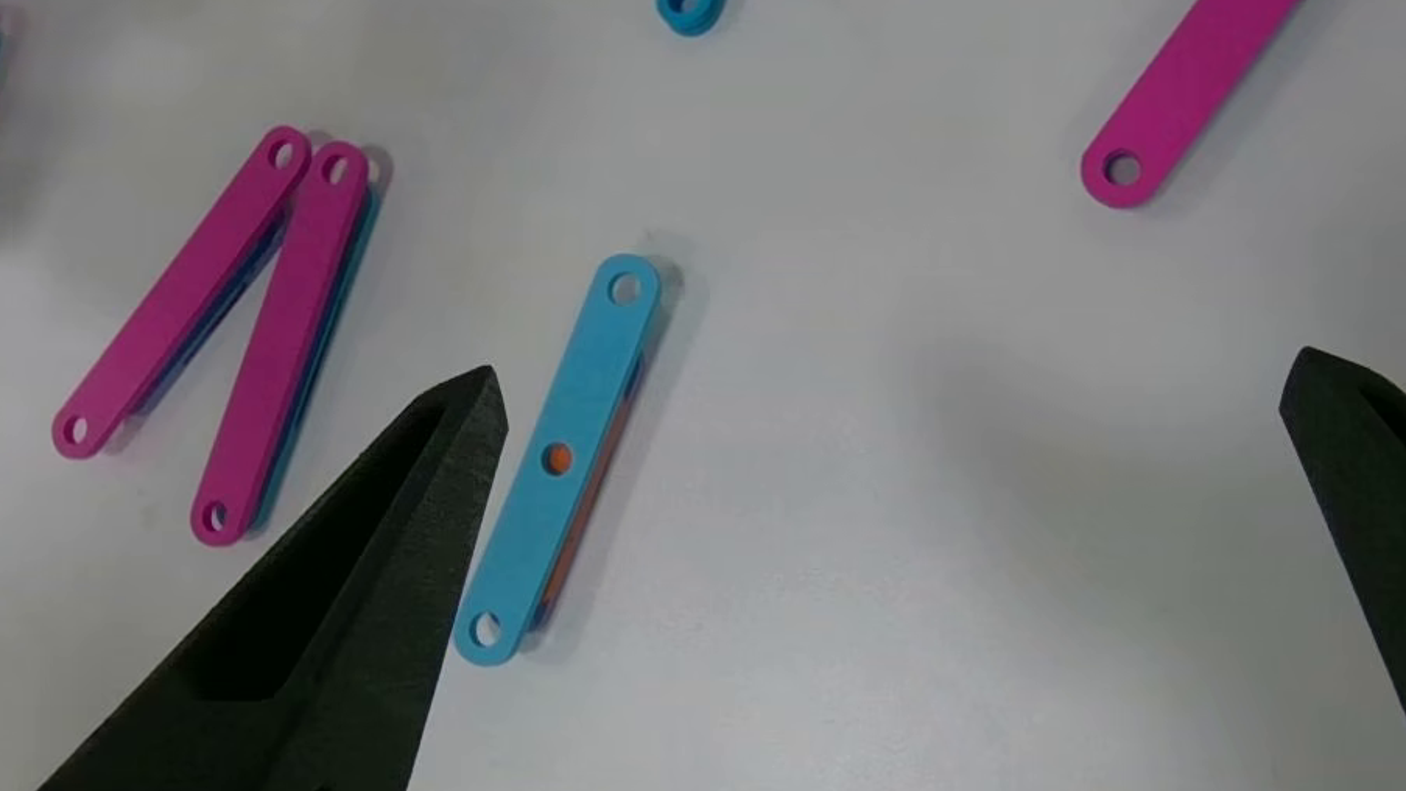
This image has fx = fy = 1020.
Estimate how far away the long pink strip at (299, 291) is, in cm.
30.9
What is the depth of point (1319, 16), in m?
0.253
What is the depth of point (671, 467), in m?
0.280
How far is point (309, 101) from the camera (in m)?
0.330
